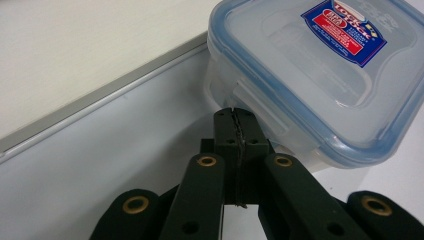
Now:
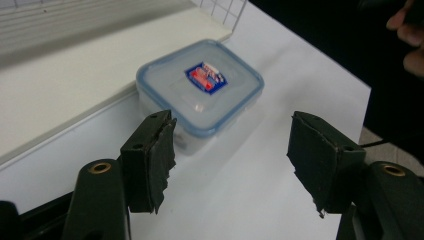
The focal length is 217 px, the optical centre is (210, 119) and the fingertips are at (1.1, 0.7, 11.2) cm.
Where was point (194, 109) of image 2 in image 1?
[333, 98]
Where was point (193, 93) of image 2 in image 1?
[327, 61]
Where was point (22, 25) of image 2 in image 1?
out of view
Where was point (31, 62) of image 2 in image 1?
out of view
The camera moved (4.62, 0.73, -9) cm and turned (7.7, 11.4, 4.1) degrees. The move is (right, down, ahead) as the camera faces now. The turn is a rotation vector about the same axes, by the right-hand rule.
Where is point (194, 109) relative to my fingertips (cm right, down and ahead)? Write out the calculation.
In image 1: (333, 98)
Lens distortion: small
Corrected for the turn = (333, 98) rotated by (-7.7, -11.4, -4.1) degrees = (280, 121)
Disparity in x = 280 - 194 = 86 px
Pixels from centre = 280 - 210 = 70 px
Depth = (focal length × move right - pixels from centre × move ahead) / disparity = (217 × 4.62 - 70 × (-9)) / 86 = (1002.54 - (-630)) / 86 = 1632.54 / 86 = 19.0 cm
Right of the camera = (x - centre x) × depth / focal length = (194 - 210) × 19.0 / 217 = -1.4 cm
Down from the camera = (y - centre y) × depth / focal length = (109 - 119) × 19.0 / 217 = -0.9 cm
Offset = (right, down, depth) - fingertips = (-1.4, -0.9, 19.0) - (1.1, 0.7, 11.2) = (-2.5, -1.6, 7.8) cm
Is that point where the fingertips would close? no
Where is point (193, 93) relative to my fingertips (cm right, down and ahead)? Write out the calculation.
In image 1: (327, 61)
Lens distortion: small
Corrected for the turn = (327, 61) rotated by (-7.7, -11.4, -4.1) degrees = (271, 89)
Disparity in x = 271 - 193 = 78 px
Pixels from centre = 271 - 210 = 61 px
Depth = (focal length × move right - pixels from centre × move ahead) / disparity = (217 × 4.62 - 61 × (-9)) / 78 = (1002.54 - (-549)) / 78 = 1551.54 / 78 = 19.9 cm
Right of the camera = (x - centre x) × depth / focal length = (193 - 210) × 19.9 / 217 = -1.6 cm
Down from the camera = (y - centre y) × depth / focal length = (93 - 119) × 19.9 / 217 = -2.4 cm
Offset = (right, down, depth) - fingertips = (-1.6, -2.4, 19.9) - (1.1, 0.7, 11.2) = (-2.7, -3.1, 8.7) cm
Is that point where the fingertips would close? no
